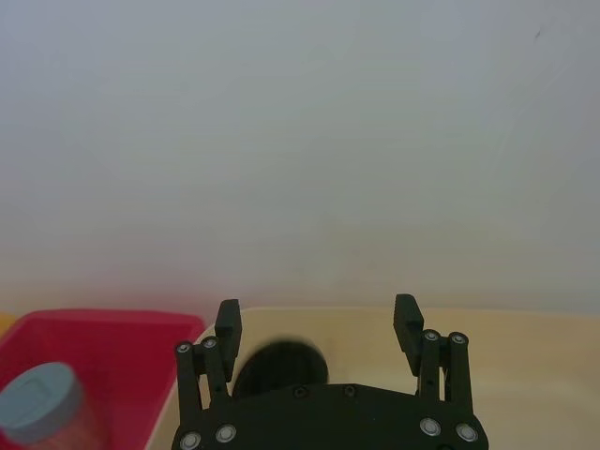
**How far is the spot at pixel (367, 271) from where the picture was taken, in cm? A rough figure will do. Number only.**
34

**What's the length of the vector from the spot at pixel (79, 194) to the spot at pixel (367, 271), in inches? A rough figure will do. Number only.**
11

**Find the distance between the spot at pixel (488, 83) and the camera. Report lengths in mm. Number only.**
231

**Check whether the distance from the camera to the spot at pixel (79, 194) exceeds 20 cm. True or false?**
true

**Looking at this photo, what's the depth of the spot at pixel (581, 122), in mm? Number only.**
233

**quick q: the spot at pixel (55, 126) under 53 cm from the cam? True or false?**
true

